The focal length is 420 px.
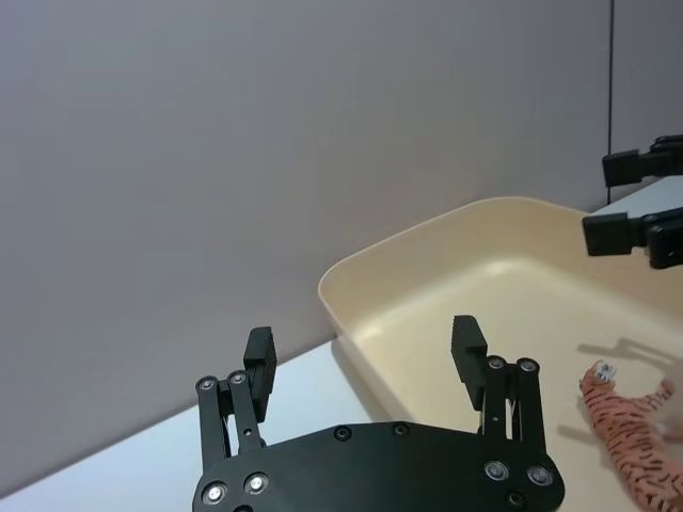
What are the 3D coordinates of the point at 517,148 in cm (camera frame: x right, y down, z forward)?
(19.0, -11.1, 45.9)

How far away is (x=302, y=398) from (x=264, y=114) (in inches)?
9.69

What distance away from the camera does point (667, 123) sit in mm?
543

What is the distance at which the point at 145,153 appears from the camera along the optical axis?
1.042ft

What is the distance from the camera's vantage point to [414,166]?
41.6 cm

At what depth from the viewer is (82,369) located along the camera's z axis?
0.349m

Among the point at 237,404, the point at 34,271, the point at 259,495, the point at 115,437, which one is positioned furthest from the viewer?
the point at 115,437

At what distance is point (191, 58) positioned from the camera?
309mm

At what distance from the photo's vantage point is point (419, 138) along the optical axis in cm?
40.8

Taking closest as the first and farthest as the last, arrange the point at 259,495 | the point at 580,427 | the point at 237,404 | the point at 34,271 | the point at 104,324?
the point at 259,495 < the point at 237,404 < the point at 580,427 < the point at 34,271 < the point at 104,324

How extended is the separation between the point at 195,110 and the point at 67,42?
0.291ft

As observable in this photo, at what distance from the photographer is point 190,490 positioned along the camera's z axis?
308 mm

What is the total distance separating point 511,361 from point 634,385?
0.275 ft

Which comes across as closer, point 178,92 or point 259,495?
point 259,495

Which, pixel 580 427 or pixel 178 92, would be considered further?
pixel 178 92

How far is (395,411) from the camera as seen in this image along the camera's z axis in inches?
10.98

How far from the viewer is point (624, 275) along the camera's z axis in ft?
1.167

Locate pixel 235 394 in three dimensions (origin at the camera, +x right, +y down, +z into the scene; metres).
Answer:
(-0.038, 0.051, 0.148)

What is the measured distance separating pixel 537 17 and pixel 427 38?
131 mm

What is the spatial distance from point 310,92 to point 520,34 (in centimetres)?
22.9

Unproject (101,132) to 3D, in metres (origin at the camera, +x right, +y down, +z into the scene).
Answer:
(-0.175, -0.085, 0.302)

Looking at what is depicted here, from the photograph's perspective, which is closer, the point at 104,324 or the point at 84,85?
the point at 84,85

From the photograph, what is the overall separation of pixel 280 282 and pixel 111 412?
0.613 feet
